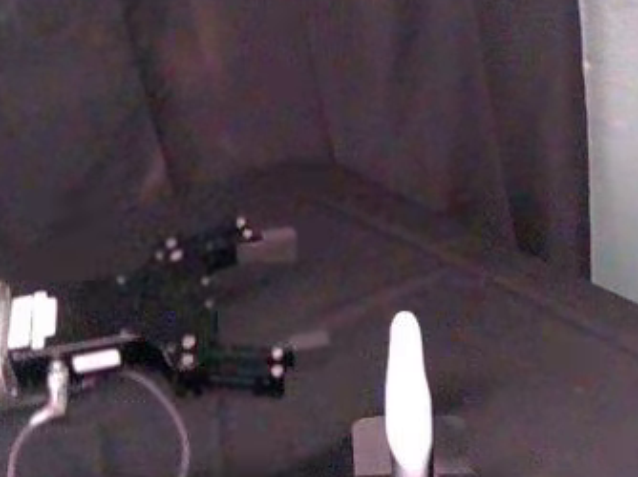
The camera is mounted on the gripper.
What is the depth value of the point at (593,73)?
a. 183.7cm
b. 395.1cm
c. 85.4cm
c
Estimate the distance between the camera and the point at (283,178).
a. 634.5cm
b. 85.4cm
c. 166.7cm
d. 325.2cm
b
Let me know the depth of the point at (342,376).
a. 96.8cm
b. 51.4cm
b
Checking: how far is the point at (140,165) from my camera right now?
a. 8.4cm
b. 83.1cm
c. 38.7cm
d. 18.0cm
b
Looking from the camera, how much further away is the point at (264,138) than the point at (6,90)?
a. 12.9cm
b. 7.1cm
a
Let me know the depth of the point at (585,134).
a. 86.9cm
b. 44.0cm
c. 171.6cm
a
